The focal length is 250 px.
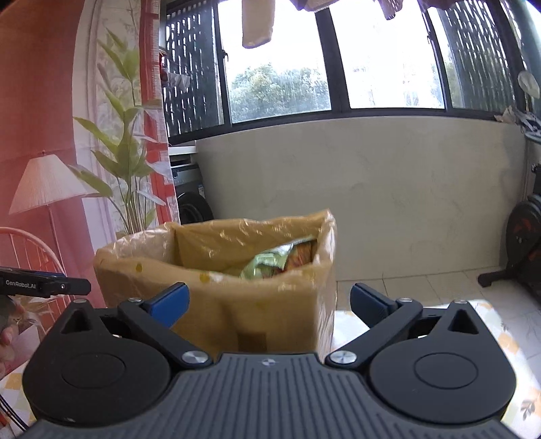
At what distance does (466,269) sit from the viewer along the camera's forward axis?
1.294 meters

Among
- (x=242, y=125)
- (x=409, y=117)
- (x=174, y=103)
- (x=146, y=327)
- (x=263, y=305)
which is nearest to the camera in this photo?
(x=146, y=327)

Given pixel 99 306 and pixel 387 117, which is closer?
pixel 99 306

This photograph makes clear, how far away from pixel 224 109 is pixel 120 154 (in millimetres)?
1094

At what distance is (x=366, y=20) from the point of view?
117.7 cm

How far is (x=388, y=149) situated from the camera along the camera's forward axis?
1.269 metres

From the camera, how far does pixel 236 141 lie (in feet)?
4.848

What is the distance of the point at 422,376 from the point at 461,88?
75.48 inches

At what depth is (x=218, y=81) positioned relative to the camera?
1.559 metres

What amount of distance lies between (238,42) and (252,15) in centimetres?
50.9

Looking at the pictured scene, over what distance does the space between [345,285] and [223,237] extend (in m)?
1.263

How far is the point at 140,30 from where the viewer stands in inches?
25.44

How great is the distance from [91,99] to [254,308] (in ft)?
2.425

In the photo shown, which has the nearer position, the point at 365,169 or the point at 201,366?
the point at 201,366

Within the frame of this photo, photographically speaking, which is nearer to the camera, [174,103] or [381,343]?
[381,343]

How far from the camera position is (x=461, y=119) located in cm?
108.5

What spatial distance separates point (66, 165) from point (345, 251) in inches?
56.94

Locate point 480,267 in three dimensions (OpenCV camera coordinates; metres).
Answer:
(1.455, 0.309, 1.256)

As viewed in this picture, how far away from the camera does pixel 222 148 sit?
150.9cm

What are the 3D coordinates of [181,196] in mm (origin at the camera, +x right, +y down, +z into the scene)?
(-475, -146, 1315)

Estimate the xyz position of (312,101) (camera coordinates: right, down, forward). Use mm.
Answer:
(282, -771, 1453)

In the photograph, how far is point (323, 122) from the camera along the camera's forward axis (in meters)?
1.328

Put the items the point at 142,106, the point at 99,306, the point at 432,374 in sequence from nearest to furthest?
the point at 432,374
the point at 99,306
the point at 142,106
